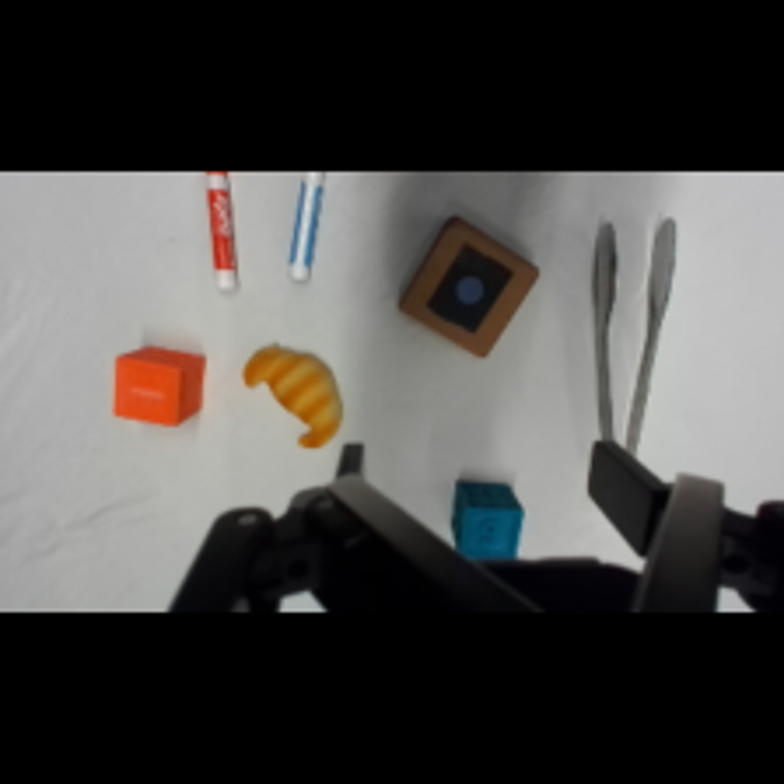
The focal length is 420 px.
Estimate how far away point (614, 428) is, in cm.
43.2
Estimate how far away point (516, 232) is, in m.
0.383
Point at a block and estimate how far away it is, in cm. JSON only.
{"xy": [166, 386], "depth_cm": 36.6}
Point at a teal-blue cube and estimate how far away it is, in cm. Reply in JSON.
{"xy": [488, 519], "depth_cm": 39.8}
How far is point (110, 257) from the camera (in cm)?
38.5
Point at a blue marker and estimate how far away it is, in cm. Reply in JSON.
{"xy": [302, 250], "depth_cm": 37.1}
